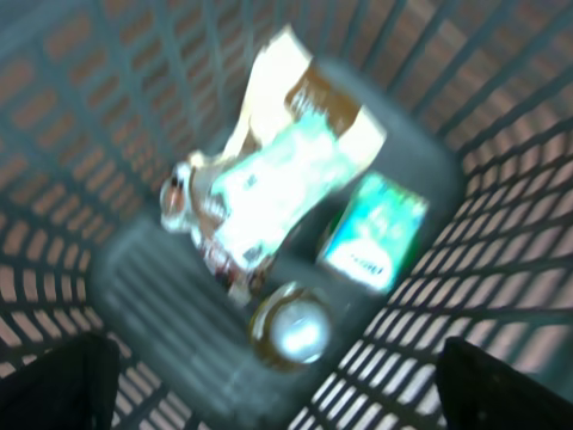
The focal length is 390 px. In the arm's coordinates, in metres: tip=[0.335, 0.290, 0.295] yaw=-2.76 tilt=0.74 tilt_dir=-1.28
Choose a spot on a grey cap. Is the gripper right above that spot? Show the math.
Grey cap: at (300, 327)
Going straight down, the gripper lands at: (249, 337)
Gap right in the picture: about 0.025 m
Gap up in the picture: about 0.006 m
Picture right, in the arm's axes = (cos(yaw), sin(yaw)) = (cos(-2.76), sin(-2.76)) = (-0.928, -0.372)
Picture up, in the arm's axes = (-sin(yaw), cos(yaw)) = (0.372, -0.928)
Move = gap right * picture right + gap up * picture up = 0.025 * (-0.928, -0.372) + 0.006 * (0.372, -0.928) = (-0.021, -0.015) m
New position = tip + move = (0.335, 0.290) + (-0.021, -0.015) = (0.314, 0.275) m
Length of the move = sqrt((-0.021)^2 + (-0.015)^2) = 0.026 m
Lined up (within 0.02 m)? 0.026 >= 0.02, so no
